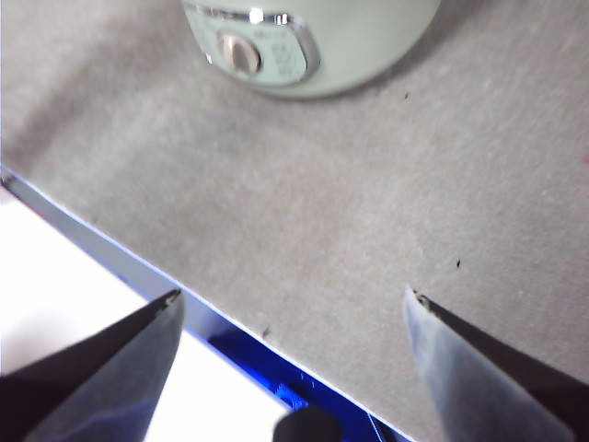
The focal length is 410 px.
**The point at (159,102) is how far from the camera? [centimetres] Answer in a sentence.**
From the lens, the point at (159,102) is about 45.7 centimetres away.

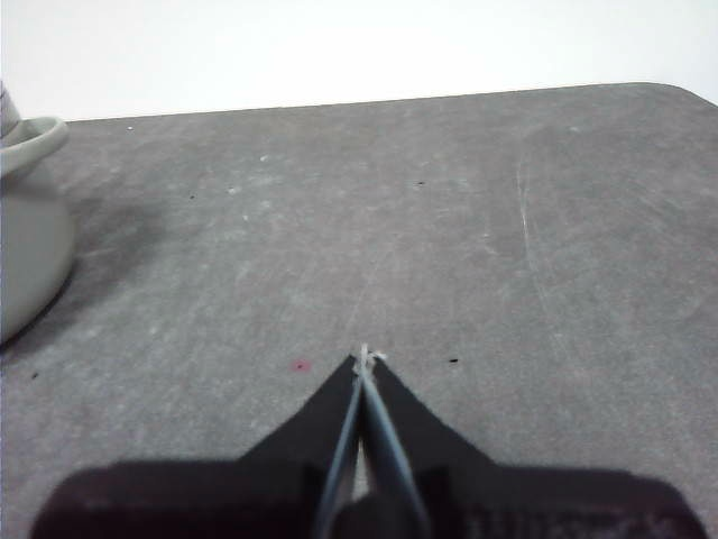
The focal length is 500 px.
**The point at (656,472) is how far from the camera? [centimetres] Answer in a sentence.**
From the lens, the point at (656,472) is about 22.5 centimetres away.

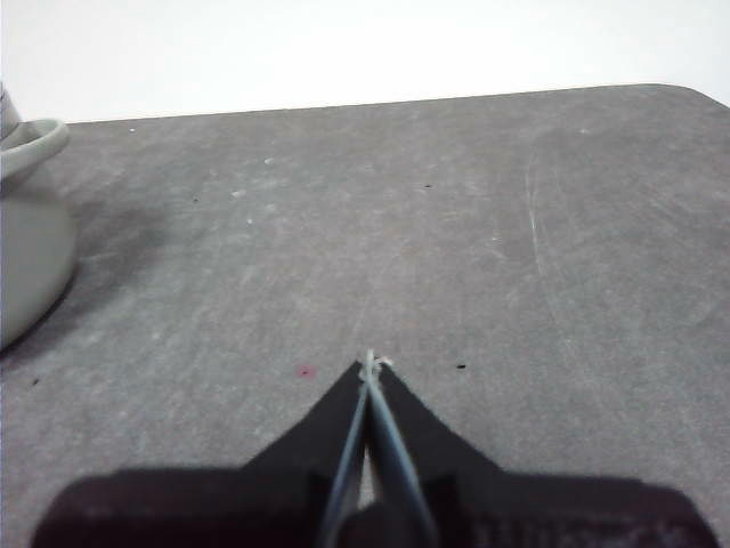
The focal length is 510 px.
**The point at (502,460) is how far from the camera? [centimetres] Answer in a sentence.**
From the lens, the point at (502,460) is about 23.7 centimetres away.

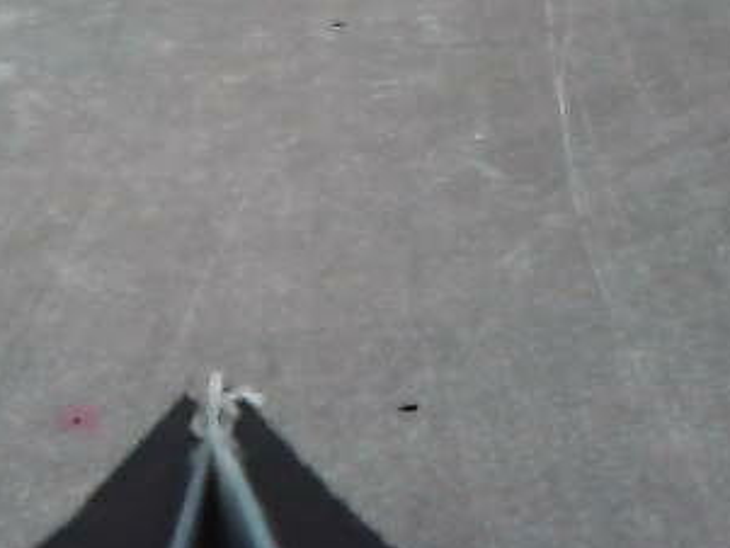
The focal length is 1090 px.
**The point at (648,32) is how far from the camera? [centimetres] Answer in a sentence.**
From the lens, the point at (648,32) is about 47.1 centimetres away.

